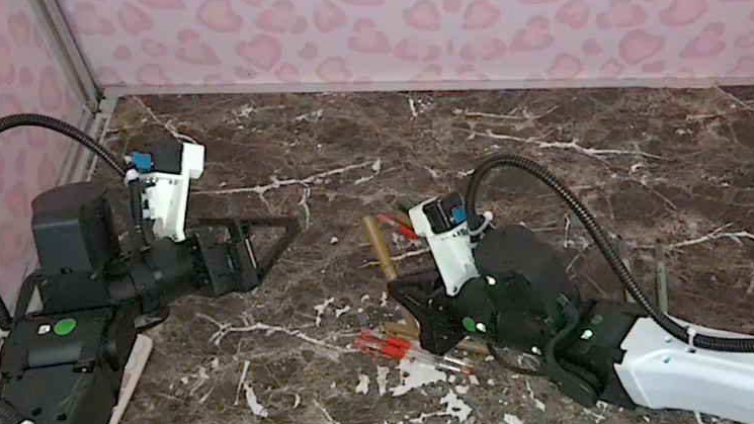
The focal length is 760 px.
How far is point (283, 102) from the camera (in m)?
1.219
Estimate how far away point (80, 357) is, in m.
0.538
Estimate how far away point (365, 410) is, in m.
0.898
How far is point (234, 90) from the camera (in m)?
1.245
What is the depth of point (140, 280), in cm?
64.4
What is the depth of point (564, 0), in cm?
114.7
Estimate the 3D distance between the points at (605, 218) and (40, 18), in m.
0.869
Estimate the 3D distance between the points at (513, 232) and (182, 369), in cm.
50.0
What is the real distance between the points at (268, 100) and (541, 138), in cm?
44.0
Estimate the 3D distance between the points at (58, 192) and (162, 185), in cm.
9.1
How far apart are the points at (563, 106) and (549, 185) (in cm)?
63.8
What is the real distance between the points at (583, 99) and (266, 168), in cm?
51.1
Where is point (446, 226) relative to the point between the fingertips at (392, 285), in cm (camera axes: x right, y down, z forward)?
5.4, -7.5, -10.5
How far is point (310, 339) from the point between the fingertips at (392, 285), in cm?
19.9
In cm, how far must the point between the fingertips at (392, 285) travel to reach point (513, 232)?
20.4
